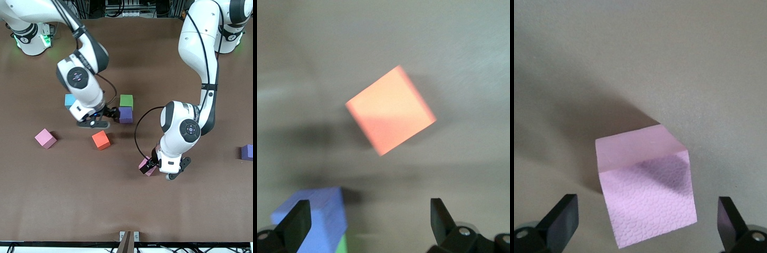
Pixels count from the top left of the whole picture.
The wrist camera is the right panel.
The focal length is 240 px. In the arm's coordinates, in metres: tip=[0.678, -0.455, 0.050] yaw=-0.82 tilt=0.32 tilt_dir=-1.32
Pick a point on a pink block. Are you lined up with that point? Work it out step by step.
Pink block: at (646, 183)
Going straight down, the gripper lands at: (648, 208)
Gap right in the image ≈ -0.002 m
Gap up in the image ≈ 0.021 m
Image right, in the arm's axes = (cos(yaw), sin(yaw)) = (cos(-0.82), sin(-0.82)) = (0.682, -0.731)
Image up, in the arm's axes = (-sin(yaw), cos(yaw)) = (0.731, 0.682)
Move = gap right × image right + gap up × image up = -0.002 × (0.682, -0.731) + 0.021 × (0.731, 0.682) = (0.014, 0.016) m
Goal = tip + move = (0.678, -0.455) + (0.014, 0.016) = (0.692, -0.439) m
Length of the move = √(0.014² + 0.016²) = 0.021 m
Lined up (within 0.02 m)? 0.021 ≥ 0.02, so no
